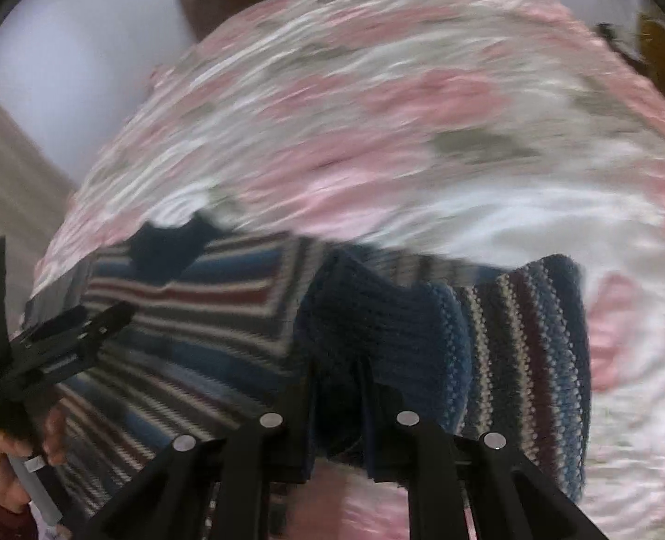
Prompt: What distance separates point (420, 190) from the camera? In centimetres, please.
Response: Around 25.5 cm

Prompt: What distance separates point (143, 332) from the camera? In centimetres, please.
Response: Around 29.7 cm

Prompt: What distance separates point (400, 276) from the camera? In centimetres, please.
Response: Around 21.6 cm

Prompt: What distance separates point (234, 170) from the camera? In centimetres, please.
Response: Around 38.6 cm

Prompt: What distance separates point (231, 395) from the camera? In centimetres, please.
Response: Around 21.9 cm

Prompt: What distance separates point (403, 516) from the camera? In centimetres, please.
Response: Around 12.9 cm

